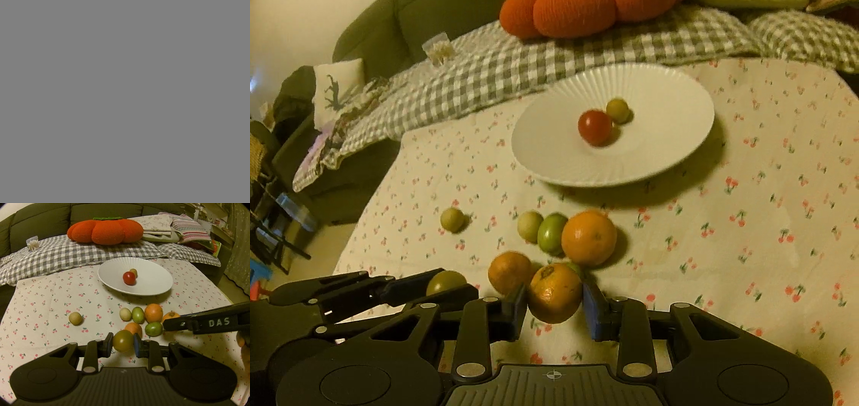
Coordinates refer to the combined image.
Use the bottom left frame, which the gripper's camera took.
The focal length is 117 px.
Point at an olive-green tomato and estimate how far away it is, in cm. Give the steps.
Position in the image: (123, 340)
Edges: (123, 329), (123, 352)
Size in the image = 352 − 329 = 23 px
Physical size ≈ 2.9 cm
Distance from the camera = focal length × physical size / size in the image = 117 × 2.9 / 23 = 14.8 cm
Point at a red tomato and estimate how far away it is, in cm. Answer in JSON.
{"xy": [129, 278], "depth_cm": 31.1}
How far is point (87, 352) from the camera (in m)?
0.080
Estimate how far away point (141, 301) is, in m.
0.287
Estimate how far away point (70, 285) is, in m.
0.320
